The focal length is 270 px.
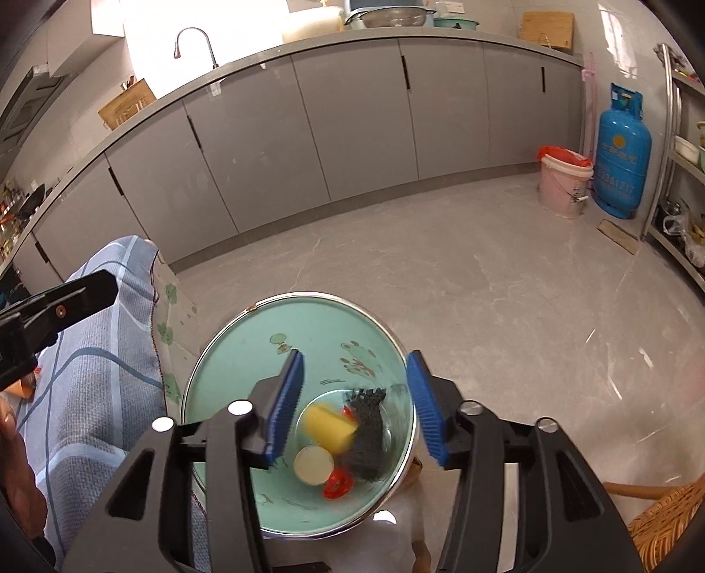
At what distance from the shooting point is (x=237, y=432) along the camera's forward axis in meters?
0.06

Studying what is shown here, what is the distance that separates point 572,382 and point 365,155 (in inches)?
41.51

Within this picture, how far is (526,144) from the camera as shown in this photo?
3.518ft

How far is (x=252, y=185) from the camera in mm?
979

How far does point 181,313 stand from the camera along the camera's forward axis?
1.714 feet

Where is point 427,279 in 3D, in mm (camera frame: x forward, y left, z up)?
(815, -227, 31)

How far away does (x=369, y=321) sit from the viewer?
0.753 feet

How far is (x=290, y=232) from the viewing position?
45.48 inches

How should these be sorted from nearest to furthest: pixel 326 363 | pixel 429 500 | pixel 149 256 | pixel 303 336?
pixel 303 336 < pixel 326 363 < pixel 429 500 < pixel 149 256

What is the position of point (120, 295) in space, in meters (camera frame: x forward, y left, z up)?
(0.250, 0.295, -0.007)

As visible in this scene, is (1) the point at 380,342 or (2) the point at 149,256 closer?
(1) the point at 380,342

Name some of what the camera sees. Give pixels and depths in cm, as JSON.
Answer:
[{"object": "green bin", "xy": [257, 367], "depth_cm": 29.5}, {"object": "yellow sponge", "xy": [328, 426], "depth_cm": 30.3}]

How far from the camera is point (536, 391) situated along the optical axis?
0.50 meters

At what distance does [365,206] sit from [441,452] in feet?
3.89

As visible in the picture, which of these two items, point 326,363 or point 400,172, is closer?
point 326,363

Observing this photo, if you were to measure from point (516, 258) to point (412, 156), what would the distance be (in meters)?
0.60

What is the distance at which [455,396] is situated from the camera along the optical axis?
0.08 m

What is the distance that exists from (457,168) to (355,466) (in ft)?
4.11
